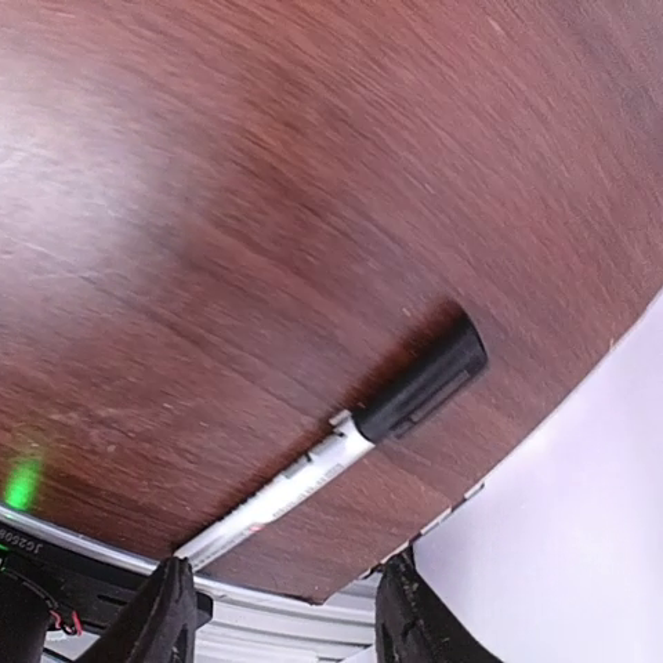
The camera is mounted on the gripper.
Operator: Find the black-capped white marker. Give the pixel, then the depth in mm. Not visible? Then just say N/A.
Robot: <381, 430>, 120 mm
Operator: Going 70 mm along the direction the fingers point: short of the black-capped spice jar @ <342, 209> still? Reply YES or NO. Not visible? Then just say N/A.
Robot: N/A
